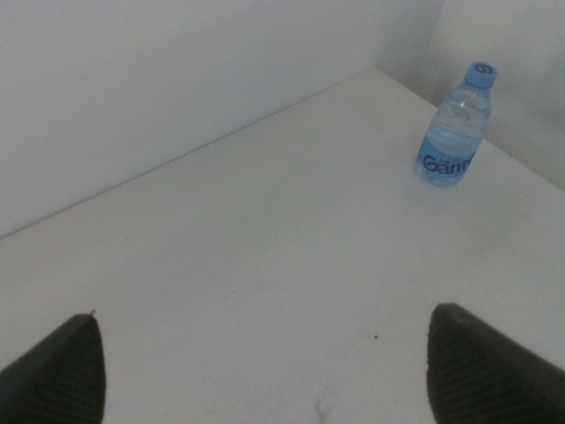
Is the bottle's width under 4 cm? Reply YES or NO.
NO
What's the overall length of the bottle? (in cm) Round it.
I'd guess 16 cm.
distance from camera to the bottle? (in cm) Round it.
Roughly 62 cm.
